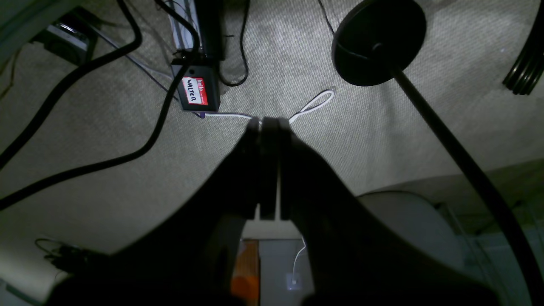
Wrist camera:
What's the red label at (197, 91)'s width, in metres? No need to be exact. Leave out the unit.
0.05
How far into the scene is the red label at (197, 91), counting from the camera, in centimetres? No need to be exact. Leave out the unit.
56
